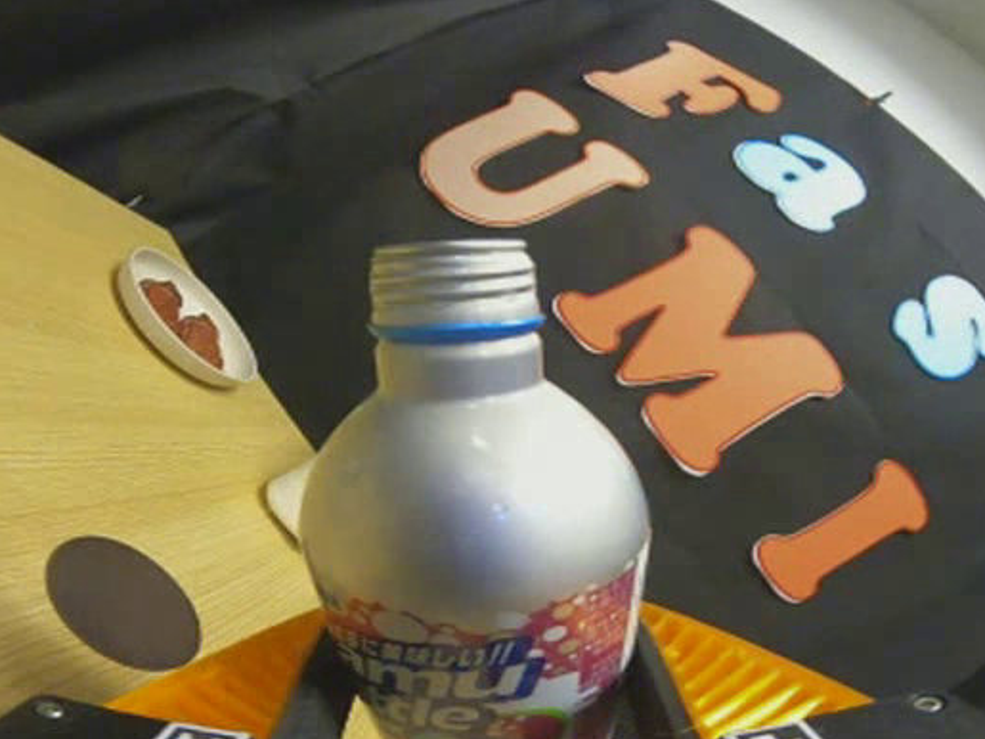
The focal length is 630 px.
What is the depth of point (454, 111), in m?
0.891
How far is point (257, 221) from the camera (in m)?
0.913
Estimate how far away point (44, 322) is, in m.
0.379
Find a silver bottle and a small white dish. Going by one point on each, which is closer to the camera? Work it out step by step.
Silver bottle: at (477, 515), depth ~ 9.4 cm
Small white dish: at (230, 378), depth ~ 57.8 cm
Compare the depths: 9.4 < 57.8
Closer: silver bottle
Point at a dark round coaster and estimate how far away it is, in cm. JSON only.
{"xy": [119, 602], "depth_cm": 28.5}
